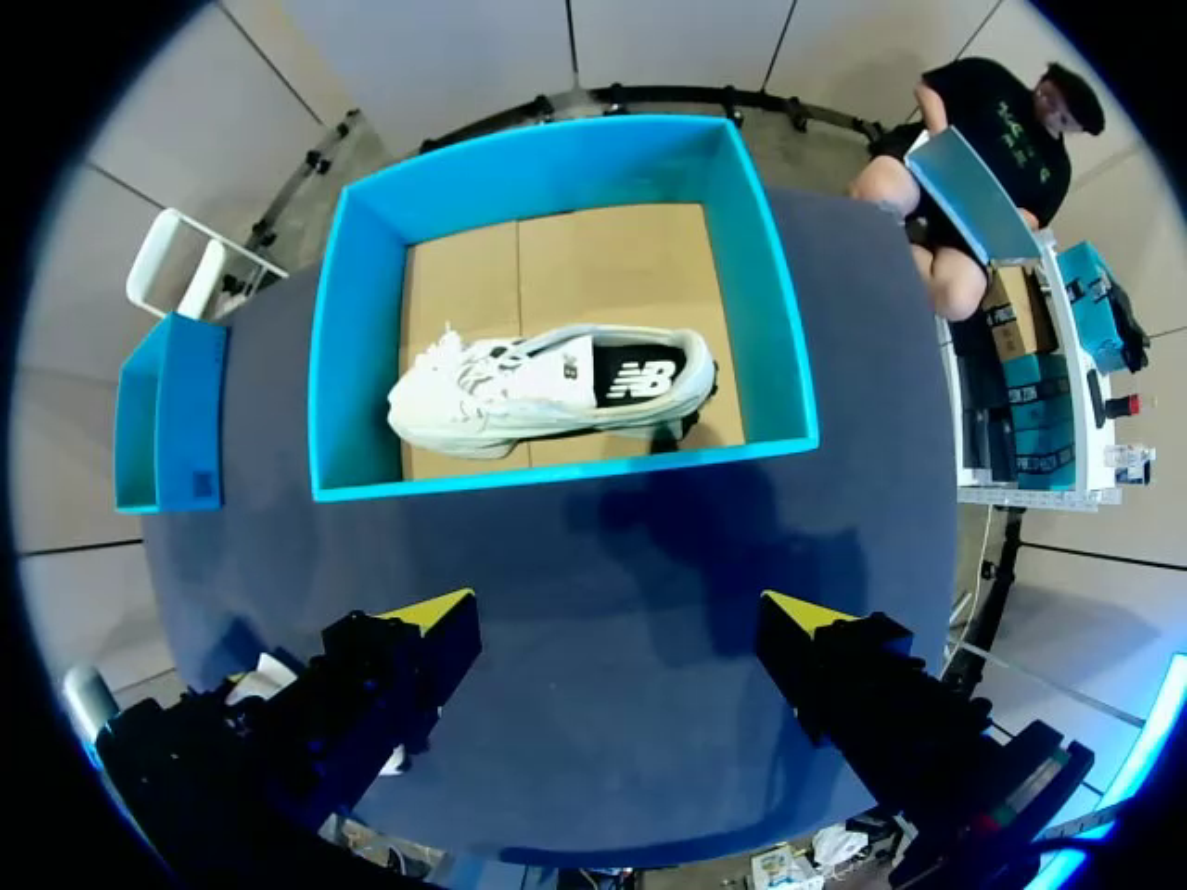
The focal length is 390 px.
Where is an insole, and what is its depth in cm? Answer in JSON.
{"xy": [633, 375], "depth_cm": 32.7}
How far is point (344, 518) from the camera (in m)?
0.374
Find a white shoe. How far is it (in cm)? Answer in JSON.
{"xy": [472, 399], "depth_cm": 28.5}
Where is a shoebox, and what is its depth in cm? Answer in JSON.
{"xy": [533, 177], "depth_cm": 30.6}
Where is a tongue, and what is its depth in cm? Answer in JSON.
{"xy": [559, 375], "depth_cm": 26.9}
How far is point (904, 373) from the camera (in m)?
0.377
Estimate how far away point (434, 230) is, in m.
0.359
